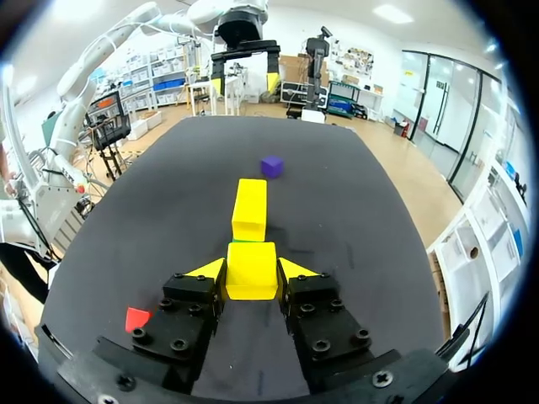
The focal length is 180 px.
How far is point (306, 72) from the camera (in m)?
2.848
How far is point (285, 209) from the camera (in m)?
0.286
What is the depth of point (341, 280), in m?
0.194
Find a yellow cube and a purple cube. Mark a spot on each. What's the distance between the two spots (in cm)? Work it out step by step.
Yellow cube: pixel (251, 197), depth ≈ 17.7 cm
Purple cube: pixel (272, 164), depth ≈ 33.2 cm
Difference across the image ≈ 7.0 cm
Depth difference = 33.2 - 17.7 = 15.5 cm
Distance = √(difference across the image² + depth difference²) = √(7.0² + 15.5²) = 17.0 cm
